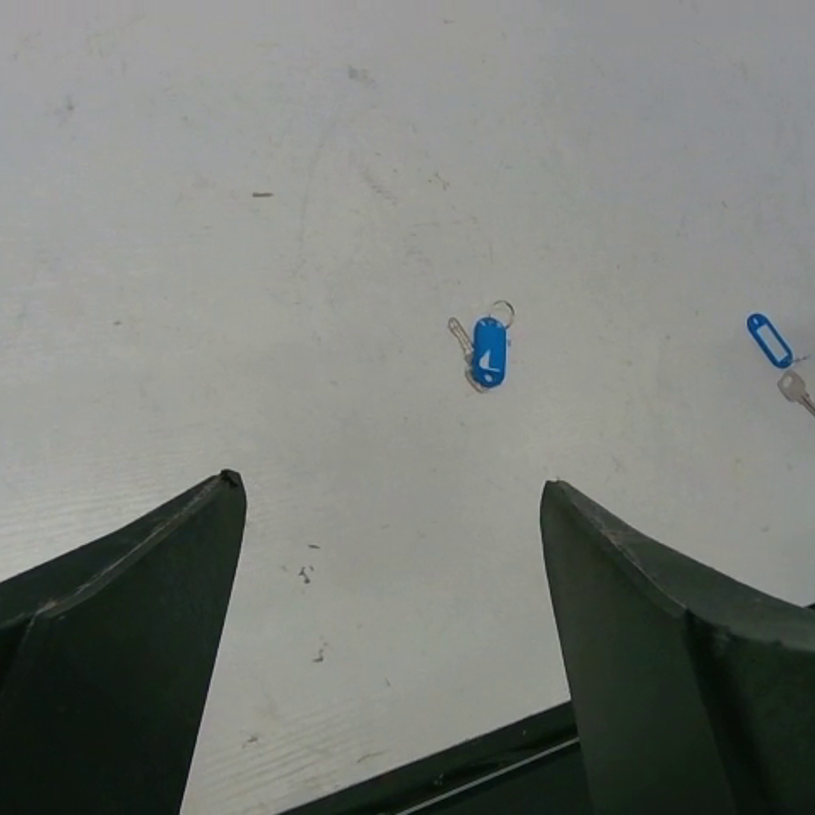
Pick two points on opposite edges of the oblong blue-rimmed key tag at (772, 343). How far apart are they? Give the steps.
Actual size ≈ 4.8 cm
Opposite edges: (751, 314), (788, 365)
Apparent size = √((788 - 751)² + (365 - 314)²) = 63 px
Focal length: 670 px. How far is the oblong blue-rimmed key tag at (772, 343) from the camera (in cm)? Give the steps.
Depth = focal length × actual size / apparent size = 670 × 4.8 / 63 = 51.0 cm
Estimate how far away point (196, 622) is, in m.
0.120
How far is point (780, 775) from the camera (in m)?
0.057
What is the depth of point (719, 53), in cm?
61.1
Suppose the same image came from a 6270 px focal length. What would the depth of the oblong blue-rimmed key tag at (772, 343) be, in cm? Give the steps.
Depth = focal length × actual size / apparent size = 6270 × 4.8 / 63 = 477.7 cm
